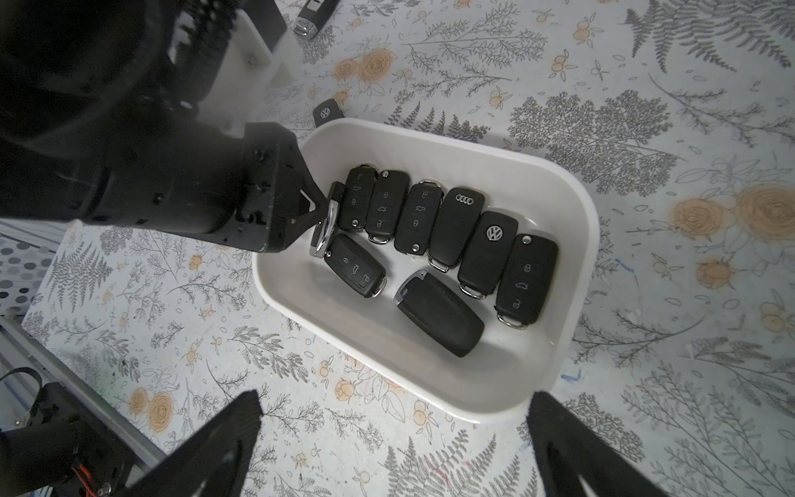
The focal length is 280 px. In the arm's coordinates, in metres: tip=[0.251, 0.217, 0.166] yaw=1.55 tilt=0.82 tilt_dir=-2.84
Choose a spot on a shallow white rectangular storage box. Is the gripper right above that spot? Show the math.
Shallow white rectangular storage box: pixel (494, 172)
Where the gripper would land: (449, 371)
Error right in the picture: about 0.046 m
Error up in the picture: about 0.136 m
Picture right, in the arm's axes = (cos(yaw), sin(yaw)) = (cos(1.55), sin(1.55)) = (0.021, 1.000)
Picture up, in the arm's axes = (-sin(yaw), cos(yaw)) = (-1.000, 0.021)
Move = error right * picture right + error up * picture up = 0.046 * (0.021, 1.000) + 0.136 * (-1.000, 0.021) = (-0.135, 0.049) m
Target = tip + move = (0.251, 0.217) + (-0.135, 0.049) = (0.116, 0.266) m
Length of the move = sqrt((-0.135)^2 + 0.049^2) = 0.144 m
Lined up (within 0.02 m)? 0.144 >= 0.02, so no
